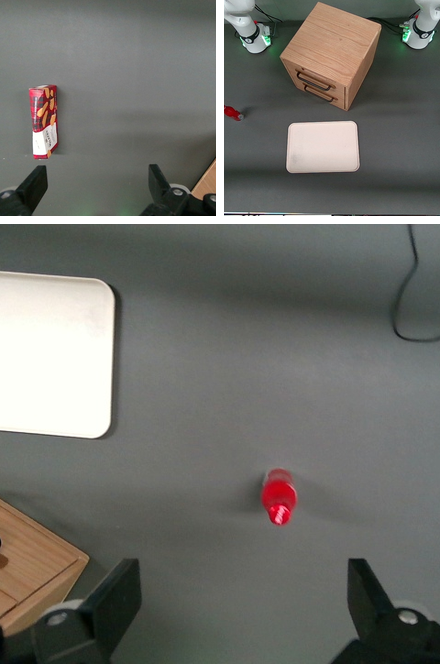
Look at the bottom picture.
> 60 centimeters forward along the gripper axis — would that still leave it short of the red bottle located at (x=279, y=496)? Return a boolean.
false
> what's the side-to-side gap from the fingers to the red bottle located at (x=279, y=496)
3.2 centimeters to the right
